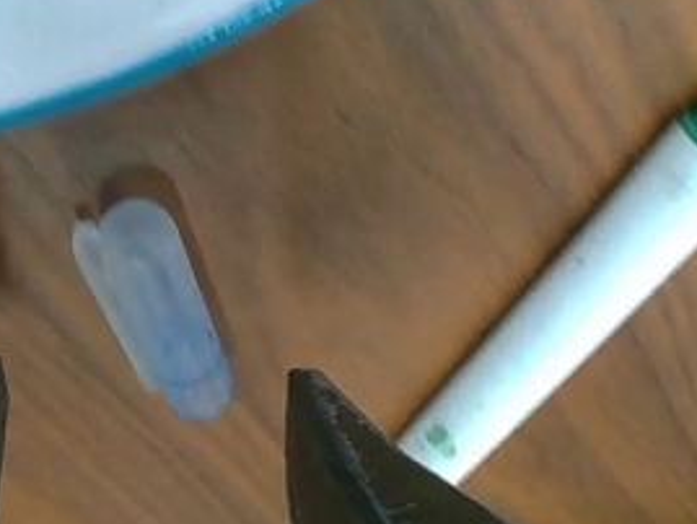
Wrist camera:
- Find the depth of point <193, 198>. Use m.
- Around 0.146 m.
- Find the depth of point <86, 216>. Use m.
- Around 0.145 m.
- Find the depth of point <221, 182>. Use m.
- Around 0.145 m.
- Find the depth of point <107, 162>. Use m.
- Around 0.138 m.
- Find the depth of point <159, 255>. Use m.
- Around 0.146 m.
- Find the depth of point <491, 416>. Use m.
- Around 0.184 m.
